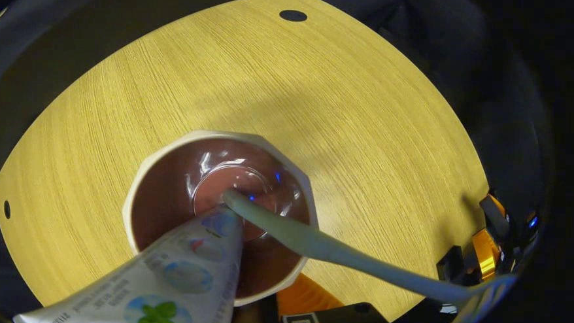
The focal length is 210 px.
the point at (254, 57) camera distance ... 24 cm
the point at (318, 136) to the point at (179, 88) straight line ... 18 cm
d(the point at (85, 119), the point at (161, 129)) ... 14 cm
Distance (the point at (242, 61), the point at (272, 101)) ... 8 cm
